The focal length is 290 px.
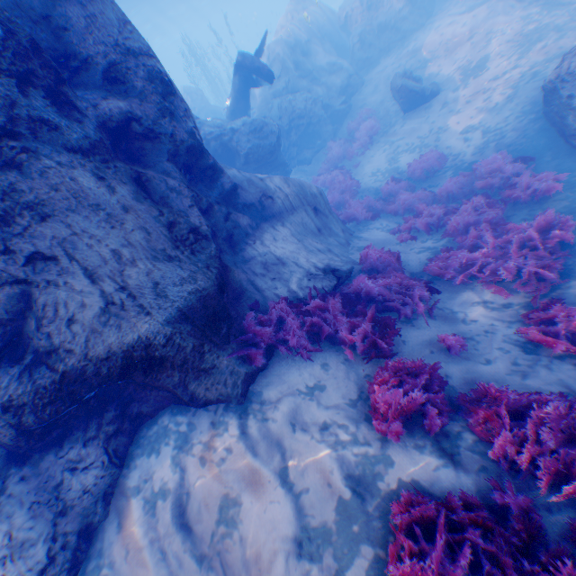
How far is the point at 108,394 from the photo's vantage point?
4430 mm

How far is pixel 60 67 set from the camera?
4.36 metres

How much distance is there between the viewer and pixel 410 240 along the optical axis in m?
8.26

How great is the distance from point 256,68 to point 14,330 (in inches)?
528

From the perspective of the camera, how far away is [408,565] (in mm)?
2406

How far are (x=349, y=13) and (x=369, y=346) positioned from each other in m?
22.7

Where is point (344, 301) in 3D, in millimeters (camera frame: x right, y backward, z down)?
(1122, -5742, 278)

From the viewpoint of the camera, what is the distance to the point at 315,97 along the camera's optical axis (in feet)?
53.4

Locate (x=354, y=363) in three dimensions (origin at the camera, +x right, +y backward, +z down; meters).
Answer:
(1.10, -4.81, 1.25)

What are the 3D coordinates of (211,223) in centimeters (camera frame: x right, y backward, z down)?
(-164, -615, -137)

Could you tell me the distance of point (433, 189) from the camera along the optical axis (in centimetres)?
1057

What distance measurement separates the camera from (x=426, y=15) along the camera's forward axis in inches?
663

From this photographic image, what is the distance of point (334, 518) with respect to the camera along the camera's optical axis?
10.3 feet

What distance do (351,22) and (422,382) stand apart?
77.5 ft

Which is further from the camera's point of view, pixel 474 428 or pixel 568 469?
pixel 474 428

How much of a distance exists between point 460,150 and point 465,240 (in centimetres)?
624

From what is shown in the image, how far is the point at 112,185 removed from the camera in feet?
13.1

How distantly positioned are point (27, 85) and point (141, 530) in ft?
18.9

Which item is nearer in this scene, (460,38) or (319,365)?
(319,365)

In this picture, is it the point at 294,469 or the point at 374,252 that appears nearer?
the point at 294,469

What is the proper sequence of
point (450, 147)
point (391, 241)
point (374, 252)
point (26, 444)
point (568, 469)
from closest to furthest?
point (568, 469), point (26, 444), point (374, 252), point (391, 241), point (450, 147)

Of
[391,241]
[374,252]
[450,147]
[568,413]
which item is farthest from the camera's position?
[450,147]

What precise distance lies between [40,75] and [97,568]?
249 inches
